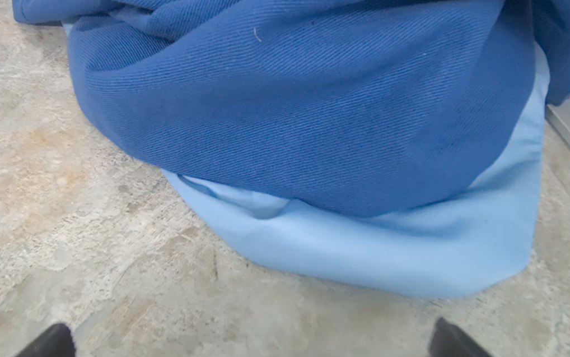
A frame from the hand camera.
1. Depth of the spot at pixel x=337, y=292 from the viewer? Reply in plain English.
Approximately 19 centimeters.
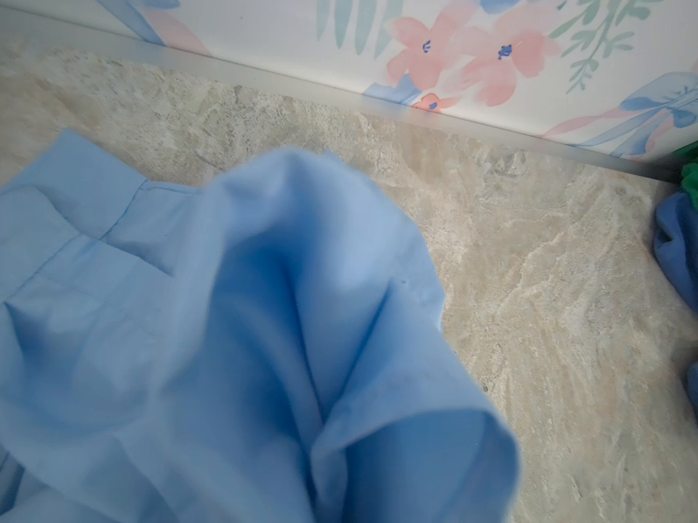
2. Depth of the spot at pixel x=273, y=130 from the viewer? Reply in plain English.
Approximately 22 centimeters.
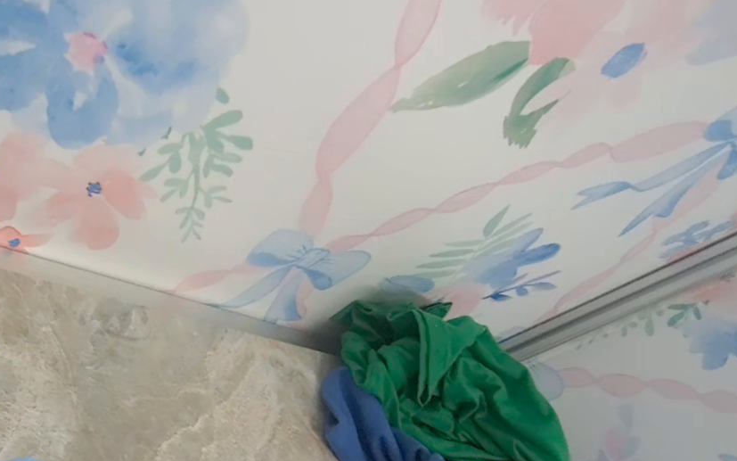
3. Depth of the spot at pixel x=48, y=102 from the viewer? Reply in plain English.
Approximately 31 centimeters.
